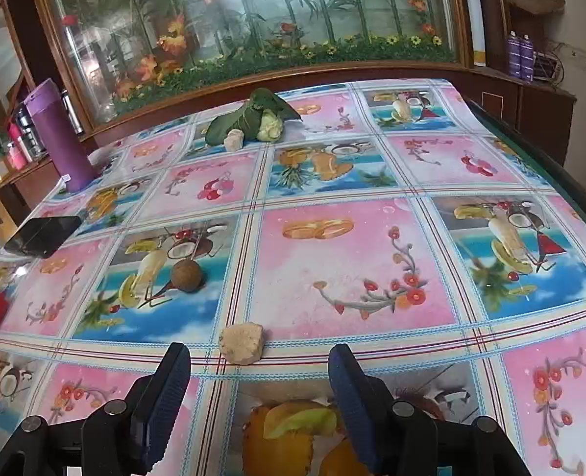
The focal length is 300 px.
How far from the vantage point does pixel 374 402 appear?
7.5 cm

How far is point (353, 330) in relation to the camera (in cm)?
15.7

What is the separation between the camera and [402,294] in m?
0.17

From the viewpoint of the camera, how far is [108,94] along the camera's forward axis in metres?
1.17

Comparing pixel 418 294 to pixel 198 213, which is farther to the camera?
pixel 198 213

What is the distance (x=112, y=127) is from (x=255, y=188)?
129.6 cm

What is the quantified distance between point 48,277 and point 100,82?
4.551ft

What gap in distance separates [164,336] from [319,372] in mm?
100

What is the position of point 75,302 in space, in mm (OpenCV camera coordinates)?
(-188, 52, 208)

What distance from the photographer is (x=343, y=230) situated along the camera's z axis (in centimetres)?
22.5

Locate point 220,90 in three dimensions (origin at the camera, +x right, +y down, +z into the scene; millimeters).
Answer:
(-276, -613, 1111)

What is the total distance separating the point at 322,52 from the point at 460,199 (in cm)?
112.4

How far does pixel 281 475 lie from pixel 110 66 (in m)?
1.61

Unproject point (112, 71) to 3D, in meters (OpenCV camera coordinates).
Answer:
(-0.824, -0.839, 1.100)

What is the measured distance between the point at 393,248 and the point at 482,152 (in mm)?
226

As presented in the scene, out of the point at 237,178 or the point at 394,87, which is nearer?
the point at 237,178

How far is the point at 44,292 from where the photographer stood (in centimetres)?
22.7

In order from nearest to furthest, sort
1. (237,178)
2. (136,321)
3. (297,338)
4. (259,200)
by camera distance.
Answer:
1. (297,338)
2. (136,321)
3. (259,200)
4. (237,178)

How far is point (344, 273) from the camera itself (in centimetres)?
19.1

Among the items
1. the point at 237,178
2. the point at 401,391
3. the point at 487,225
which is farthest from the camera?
the point at 237,178

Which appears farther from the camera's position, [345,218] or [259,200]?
[259,200]

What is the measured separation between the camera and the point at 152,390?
0.242ft

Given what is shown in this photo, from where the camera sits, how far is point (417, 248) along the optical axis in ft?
0.65
